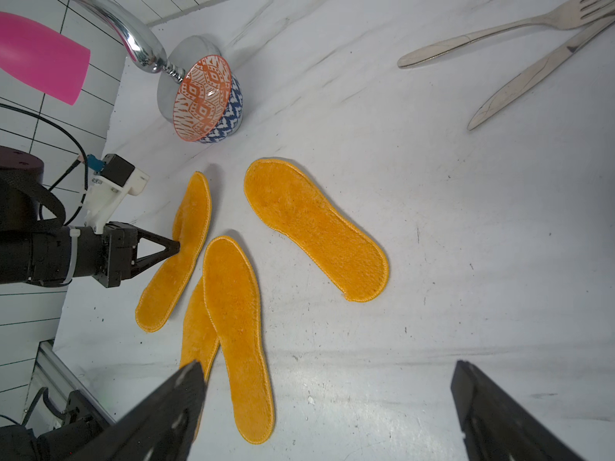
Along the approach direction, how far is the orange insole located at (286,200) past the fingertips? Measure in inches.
9.6 in
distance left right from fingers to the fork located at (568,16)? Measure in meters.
right 0.206 m
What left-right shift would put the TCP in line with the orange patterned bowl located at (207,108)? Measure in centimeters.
left 19.4 cm
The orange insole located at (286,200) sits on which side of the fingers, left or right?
left
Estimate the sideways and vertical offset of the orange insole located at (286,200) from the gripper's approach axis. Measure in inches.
left 2.2 in, down 1.0 in
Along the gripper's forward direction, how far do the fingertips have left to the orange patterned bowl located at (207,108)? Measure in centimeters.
37.6 cm
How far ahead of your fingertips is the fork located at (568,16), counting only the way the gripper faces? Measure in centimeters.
21.7 cm
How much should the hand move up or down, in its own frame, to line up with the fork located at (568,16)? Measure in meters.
up 0.143 m
